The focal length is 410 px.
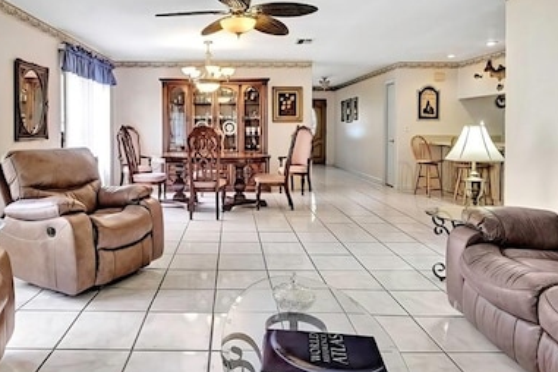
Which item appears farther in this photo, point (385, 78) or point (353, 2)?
point (385, 78)

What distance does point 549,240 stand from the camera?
8.74 ft

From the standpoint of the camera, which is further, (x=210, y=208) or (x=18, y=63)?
(x=210, y=208)

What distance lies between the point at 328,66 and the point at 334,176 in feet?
8.88

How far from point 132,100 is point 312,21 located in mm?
3844

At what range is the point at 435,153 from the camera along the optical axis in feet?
24.8

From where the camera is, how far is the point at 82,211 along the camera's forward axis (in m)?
2.65

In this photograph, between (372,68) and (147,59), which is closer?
(147,59)

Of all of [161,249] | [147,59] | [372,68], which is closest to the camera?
[161,249]

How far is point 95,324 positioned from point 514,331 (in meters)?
2.10

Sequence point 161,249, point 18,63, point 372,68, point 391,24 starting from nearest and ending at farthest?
point 161,249
point 18,63
point 391,24
point 372,68

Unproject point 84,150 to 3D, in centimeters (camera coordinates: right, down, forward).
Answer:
(-176, -32, 347)

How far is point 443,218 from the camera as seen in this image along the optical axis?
306cm

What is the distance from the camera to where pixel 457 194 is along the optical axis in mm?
6701

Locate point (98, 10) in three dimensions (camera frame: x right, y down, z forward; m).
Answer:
(-1.87, -1.82, 3.88)

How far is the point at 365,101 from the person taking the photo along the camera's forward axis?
9.24 meters

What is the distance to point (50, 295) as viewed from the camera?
263 cm

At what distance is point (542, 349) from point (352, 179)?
7.23 m

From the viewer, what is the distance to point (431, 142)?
7.52m

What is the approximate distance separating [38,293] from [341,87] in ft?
30.6

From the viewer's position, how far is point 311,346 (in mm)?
1391

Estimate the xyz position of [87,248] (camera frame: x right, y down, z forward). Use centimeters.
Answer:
(-124, 40, 254)

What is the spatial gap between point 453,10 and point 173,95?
437 centimetres
